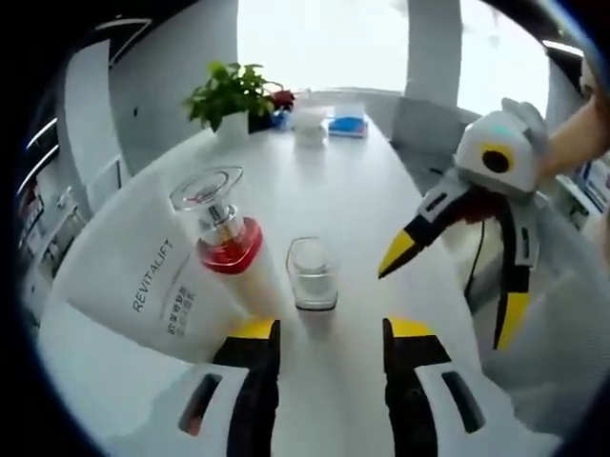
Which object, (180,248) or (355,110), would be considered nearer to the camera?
(180,248)

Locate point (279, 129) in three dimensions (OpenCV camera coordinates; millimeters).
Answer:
(-206, -474, 816)

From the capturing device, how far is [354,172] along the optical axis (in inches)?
17.95

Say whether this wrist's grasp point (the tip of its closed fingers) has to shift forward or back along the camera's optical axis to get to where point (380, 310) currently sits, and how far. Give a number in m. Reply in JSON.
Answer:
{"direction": "forward", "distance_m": 0.085}

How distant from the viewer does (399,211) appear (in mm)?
341

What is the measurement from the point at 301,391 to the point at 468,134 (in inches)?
10.23

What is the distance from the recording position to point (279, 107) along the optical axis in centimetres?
81.5

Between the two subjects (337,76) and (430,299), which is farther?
(337,76)

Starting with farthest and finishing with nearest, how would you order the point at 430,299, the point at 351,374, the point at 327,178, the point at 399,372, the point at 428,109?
the point at 428,109, the point at 327,178, the point at 430,299, the point at 351,374, the point at 399,372

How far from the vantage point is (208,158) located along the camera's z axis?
608mm

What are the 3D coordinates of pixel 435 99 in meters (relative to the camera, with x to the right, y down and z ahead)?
(1.150, -1.406, 1.524)

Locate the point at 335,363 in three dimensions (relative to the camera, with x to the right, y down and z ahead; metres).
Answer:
(0.010, 0.126, 0.168)

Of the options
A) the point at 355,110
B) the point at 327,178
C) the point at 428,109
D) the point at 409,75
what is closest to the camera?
the point at 327,178

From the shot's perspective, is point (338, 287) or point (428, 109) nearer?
point (338, 287)

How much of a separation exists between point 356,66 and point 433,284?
2151 millimetres

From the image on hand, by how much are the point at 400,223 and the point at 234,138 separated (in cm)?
73.2

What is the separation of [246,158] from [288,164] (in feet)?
0.54

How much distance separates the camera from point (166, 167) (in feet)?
2.04

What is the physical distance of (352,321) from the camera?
20.2cm

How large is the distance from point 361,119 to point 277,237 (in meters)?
0.58

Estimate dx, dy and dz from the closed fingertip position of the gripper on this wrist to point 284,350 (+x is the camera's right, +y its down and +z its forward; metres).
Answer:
(-0.038, 0.068, 0.053)

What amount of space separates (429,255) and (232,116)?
78.0cm

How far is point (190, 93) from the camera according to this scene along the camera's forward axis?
1.50m

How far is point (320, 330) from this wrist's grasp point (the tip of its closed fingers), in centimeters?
8.7

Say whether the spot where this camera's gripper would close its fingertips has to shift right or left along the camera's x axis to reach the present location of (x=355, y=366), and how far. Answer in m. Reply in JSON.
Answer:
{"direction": "right", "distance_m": 0.032}

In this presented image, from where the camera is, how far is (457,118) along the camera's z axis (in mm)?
1112

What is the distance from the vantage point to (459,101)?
149.9 centimetres
